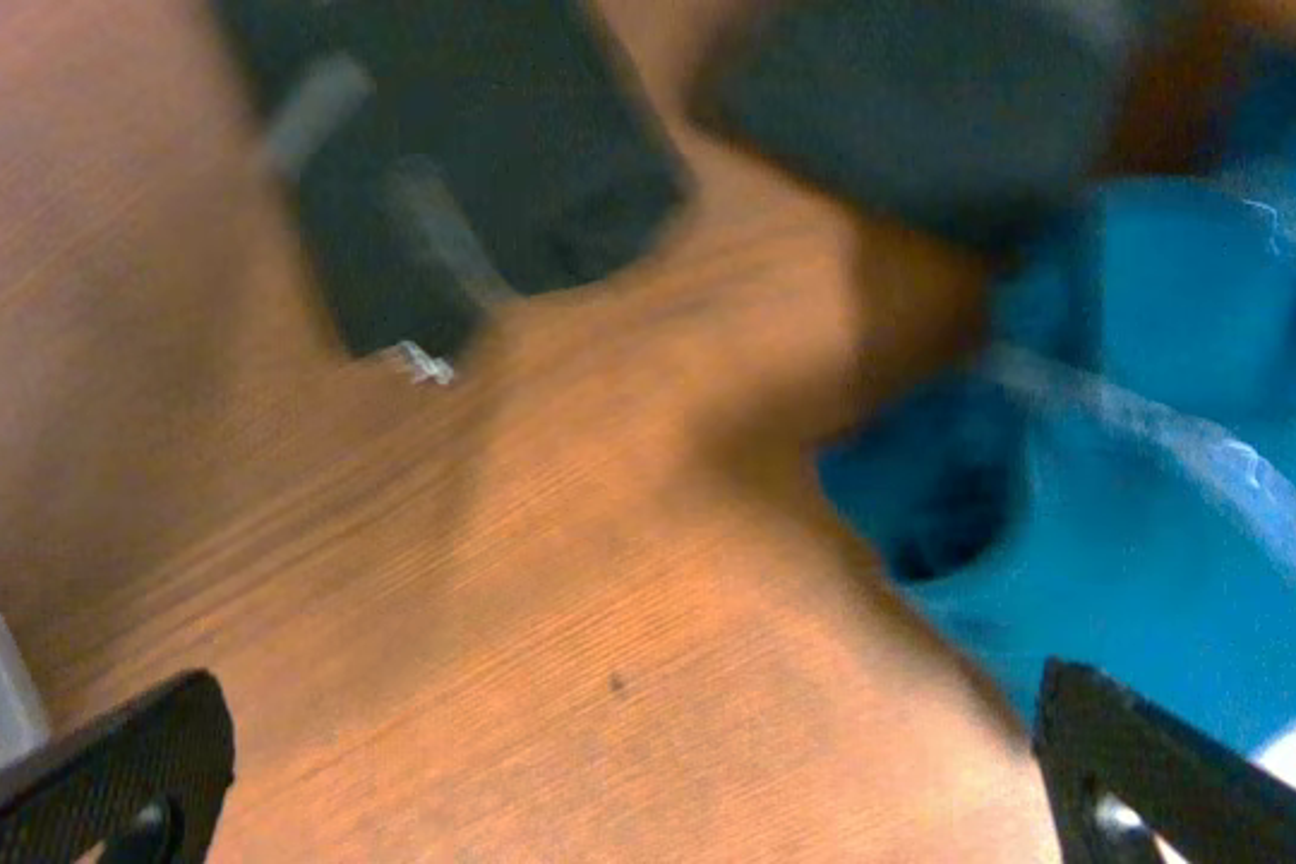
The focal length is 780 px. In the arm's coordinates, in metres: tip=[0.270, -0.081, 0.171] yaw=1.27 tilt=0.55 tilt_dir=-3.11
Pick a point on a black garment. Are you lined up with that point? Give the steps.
Black garment: at (493, 183)
Going straight down, the gripper lands at: (705, 573)
Offset right in the image ≈ -0.062 m
Offset up in the image ≈ 0.126 m
Image right, in the arm's axes = (cos(yaw), sin(yaw)) = (cos(1.27), sin(1.27)) = (0.296, 0.955)
Image up, in the arm's axes = (-sin(yaw), cos(yaw)) = (-0.955, 0.296)
Move = offset right × image right + offset up × image up = -0.062 × (0.296, 0.955) + 0.126 × (-0.955, 0.296) = (-0.139, -0.022) m
Goal = tip + move = (0.270, -0.081) + (-0.139, -0.022) = (0.131, -0.103) m
Length of the move = √((-0.139)² + (-0.022)²) = 0.141 m
Lined up (within 0.02 m)? 0.141 ≥ 0.02, so no
